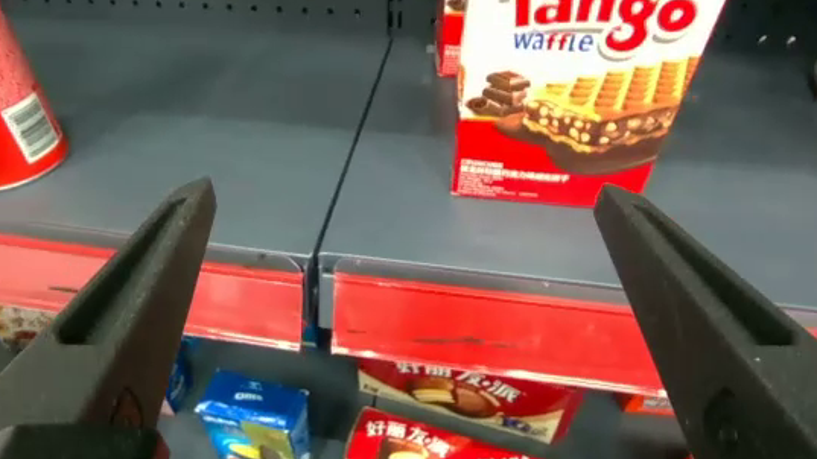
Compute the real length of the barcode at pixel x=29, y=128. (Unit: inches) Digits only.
1.2
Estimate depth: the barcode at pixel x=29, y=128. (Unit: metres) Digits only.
0.290
